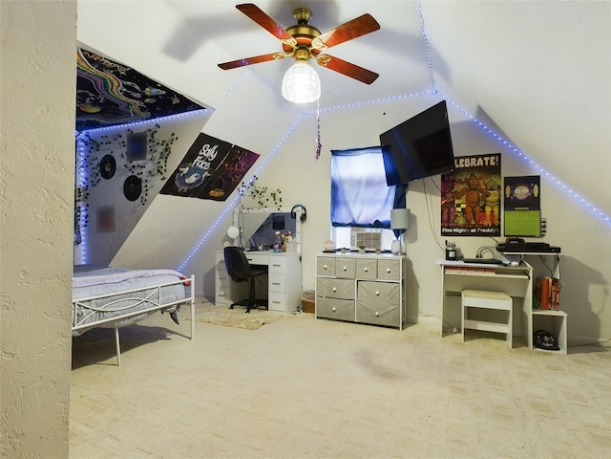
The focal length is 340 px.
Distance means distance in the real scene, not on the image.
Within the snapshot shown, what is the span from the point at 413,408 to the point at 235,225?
379cm

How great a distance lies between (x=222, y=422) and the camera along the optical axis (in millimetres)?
2027

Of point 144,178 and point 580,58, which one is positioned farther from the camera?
point 144,178

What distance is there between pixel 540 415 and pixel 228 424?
6.25 feet

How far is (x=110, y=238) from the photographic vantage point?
4617 mm

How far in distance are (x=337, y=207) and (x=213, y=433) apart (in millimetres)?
3235

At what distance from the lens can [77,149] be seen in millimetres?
4746

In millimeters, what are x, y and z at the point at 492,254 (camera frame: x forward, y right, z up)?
(3857, 2089, -283)

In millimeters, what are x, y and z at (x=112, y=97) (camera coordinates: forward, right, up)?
(3391, -1902, 1301)

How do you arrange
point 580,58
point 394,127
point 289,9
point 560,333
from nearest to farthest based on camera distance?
point 580,58 → point 289,9 → point 560,333 → point 394,127

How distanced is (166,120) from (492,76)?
331 centimetres

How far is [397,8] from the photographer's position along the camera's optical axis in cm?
246

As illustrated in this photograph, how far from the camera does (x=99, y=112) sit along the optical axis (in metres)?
3.85

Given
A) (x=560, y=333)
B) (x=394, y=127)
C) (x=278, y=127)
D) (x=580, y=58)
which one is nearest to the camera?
(x=580, y=58)

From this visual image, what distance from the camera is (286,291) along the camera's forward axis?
4582 millimetres

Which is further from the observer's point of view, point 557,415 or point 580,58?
point 557,415

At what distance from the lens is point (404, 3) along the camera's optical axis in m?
2.40

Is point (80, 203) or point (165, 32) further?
point (80, 203)

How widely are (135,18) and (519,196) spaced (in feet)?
12.8

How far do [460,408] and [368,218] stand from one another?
103 inches

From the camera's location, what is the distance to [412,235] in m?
4.25

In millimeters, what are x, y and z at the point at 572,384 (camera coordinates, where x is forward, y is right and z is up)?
(2537, 1964, -1142)

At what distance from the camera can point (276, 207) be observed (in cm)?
513
